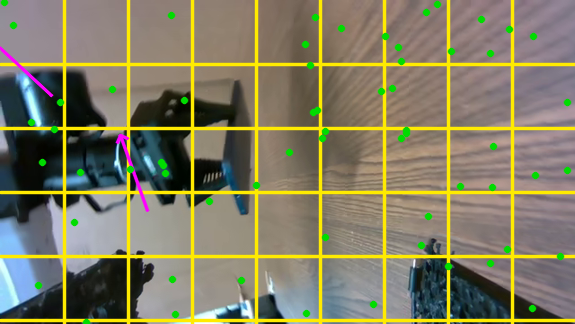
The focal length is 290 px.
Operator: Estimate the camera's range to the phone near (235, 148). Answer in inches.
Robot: 11.0
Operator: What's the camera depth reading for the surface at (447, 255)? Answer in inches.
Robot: 8.4
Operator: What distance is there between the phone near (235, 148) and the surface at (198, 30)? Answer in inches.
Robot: 21.8
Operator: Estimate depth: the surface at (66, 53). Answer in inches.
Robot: 27.4
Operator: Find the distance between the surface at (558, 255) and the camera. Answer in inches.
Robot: 5.8
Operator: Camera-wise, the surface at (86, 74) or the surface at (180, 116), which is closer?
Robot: surface at (180, 116)
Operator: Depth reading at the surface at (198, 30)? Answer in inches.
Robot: 28.0
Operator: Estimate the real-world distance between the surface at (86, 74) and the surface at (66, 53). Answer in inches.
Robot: 5.3
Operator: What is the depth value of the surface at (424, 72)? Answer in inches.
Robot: 8.0
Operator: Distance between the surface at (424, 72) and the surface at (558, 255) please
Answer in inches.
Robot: 5.1
